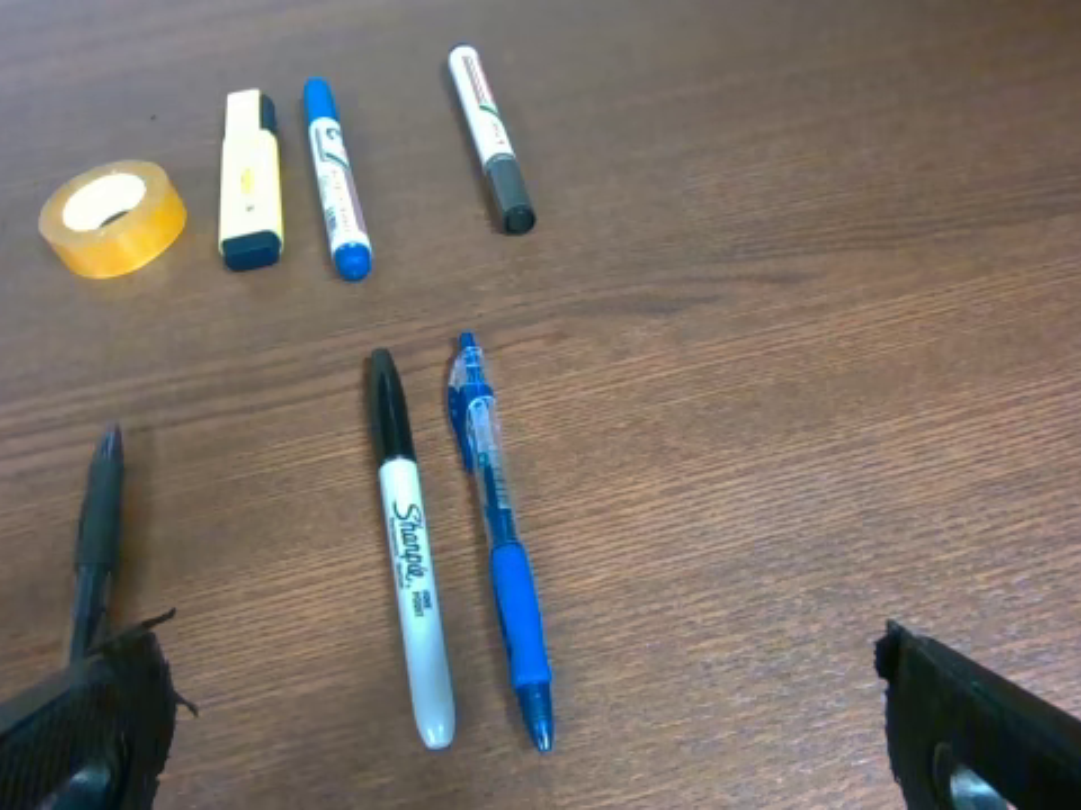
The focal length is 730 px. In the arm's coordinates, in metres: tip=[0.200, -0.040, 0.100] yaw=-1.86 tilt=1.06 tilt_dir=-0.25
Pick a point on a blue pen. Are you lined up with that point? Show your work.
Blue pen: at (471, 394)
Where the gripper would land if lowered straight down: (561, 796)
Offset right in the picture ≈ -0.029 m
Offset up in the picture ≈ 0.122 m
Picture right, in the arm's axes = (cos(yaw), sin(yaw)) = (cos(-1.86), sin(-1.86)) = (-0.285, -0.958)
Picture up, in the arm's axes = (-sin(yaw), cos(yaw)) = (0.958, -0.285)
Move = offset right * picture right + offset up * picture up = -0.029 * (-0.285, -0.958) + 0.122 * (0.958, -0.285) = (0.125, -0.007) m
Goal = tip + move = (0.200, -0.040) + (0.125, -0.007) = (0.325, -0.047) m
Length of the move = sqrt(0.125^2 + (-0.007)^2) = 0.125 m
Lined up (within 0.02 m)? 0.125 >= 0.02, so no
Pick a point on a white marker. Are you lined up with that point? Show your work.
White marker: at (406, 518)
Where the gripper would land if lowered straight down: (561, 796)
Offset right in the picture ≈ -0.046 m
Offset up in the picture ≈ 0.073 m
Picture right, in the arm's axes = (cos(yaw), sin(yaw)) = (cos(-1.86), sin(-1.86)) = (-0.285, -0.958)
Picture up, in the arm's axes = (-sin(yaw), cos(yaw)) = (0.958, -0.285)
Move = offset right * picture right + offset up * picture up = -0.046 * (-0.285, -0.958) + 0.073 * (0.958, -0.285) = (0.083, 0.023) m
Goal = tip + move = (0.200, -0.040) + (0.083, 0.023) = (0.283, -0.017) m
Length of the move = sqrt(0.083^2 + 0.023^2) = 0.086 m
Lined up (within 0.02 m)? 0.086 >= 0.02, so no
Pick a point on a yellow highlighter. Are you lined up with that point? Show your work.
Yellow highlighter: at (251, 192)
Where the gripper would land if lowered straight down: (561, 796)
Offset right in the picture ≈ -0.131 m
Offset up in the picture ≈ 0.230 m
Picture right, in the arm's axes = (cos(yaw), sin(yaw)) = (cos(-1.86), sin(-1.86)) = (-0.285, -0.958)
Picture up, in the arm's axes = (-sin(yaw), cos(yaw)) = (0.958, -0.285)
Move = offset right * picture right + offset up * picture up = -0.131 * (-0.285, -0.958) + 0.230 * (0.958, -0.285) = (0.258, 0.060) m
Goal = tip + move = (0.200, -0.040) + (0.258, 0.060) = (0.458, 0.020) m
Length of the move = sqrt(0.258^2 + 0.060^2) = 0.265 m
Lined up (within 0.02 m)? 0.265 >= 0.02, so no
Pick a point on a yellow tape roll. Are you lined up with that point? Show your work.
Yellow tape roll: at (115, 214)
Where the gripper would land if lowered straight down: (561, 796)
Offset right in the picture ≈ -0.187 m
Offset up in the picture ≈ 0.217 m
Picture right, in the arm's axes = (cos(yaw), sin(yaw)) = (cos(-1.86), sin(-1.86)) = (-0.285, -0.958)
Picture up, in the arm's axes = (-sin(yaw), cos(yaw)) = (0.958, -0.285)
Move = offset right * picture right + offset up * picture up = -0.187 * (-0.285, -0.958) + 0.217 * (0.958, -0.285) = (0.261, 0.117) m
Goal = tip + move = (0.200, -0.040) + (0.261, 0.117) = (0.461, 0.077) m
Length of the move = sqrt(0.261^2 + 0.117^2) = 0.286 m
Lined up (within 0.02 m)? 0.286 >= 0.02, so no
